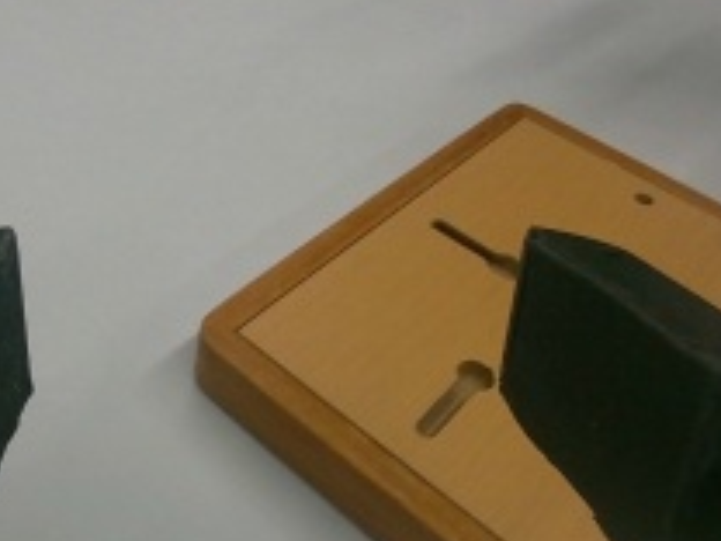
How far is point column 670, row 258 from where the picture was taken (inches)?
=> 10.0 inches
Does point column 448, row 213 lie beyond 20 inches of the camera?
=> no
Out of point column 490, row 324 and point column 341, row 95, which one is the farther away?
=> point column 341, row 95
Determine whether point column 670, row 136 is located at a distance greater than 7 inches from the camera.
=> yes
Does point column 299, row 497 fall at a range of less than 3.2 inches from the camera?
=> no
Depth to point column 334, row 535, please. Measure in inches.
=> 7.2 inches
